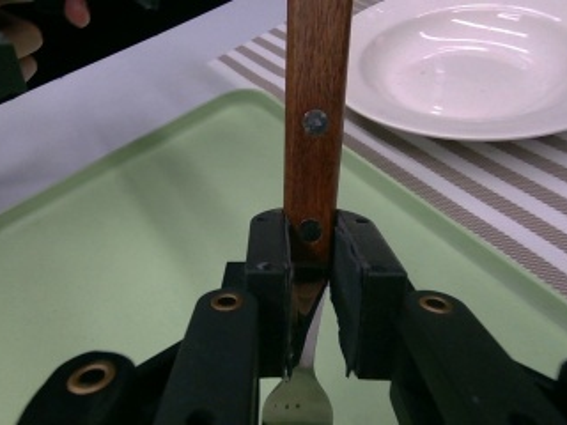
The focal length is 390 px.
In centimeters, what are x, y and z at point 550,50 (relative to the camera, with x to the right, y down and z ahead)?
(19.9, -12.1, 29.2)

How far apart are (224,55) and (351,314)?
0.395 meters

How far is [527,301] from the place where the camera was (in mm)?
188

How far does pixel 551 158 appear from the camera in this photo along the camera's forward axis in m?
0.248

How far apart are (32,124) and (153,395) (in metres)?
0.433

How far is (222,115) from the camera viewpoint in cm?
33.7

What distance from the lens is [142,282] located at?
0.775 feet

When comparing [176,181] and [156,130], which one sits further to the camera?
[156,130]

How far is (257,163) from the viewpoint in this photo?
288mm

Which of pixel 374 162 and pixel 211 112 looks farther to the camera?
pixel 211 112

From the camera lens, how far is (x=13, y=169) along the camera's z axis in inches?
13.75

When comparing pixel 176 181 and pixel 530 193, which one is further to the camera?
pixel 176 181

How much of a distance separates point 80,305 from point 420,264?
0.666 feet

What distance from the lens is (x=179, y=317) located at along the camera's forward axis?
0.216 meters

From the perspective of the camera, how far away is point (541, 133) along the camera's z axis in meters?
0.215

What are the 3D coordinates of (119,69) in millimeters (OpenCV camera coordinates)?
(-192, -167, 442)

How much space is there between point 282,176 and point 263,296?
0.209 metres

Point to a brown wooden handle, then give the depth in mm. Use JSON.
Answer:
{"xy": [314, 107], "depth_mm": 77}
